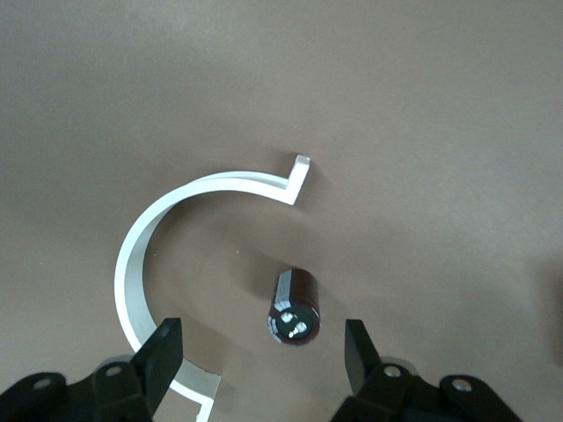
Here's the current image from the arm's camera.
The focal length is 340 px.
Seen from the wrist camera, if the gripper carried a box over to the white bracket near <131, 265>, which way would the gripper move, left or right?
left

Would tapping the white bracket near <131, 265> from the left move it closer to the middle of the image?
yes

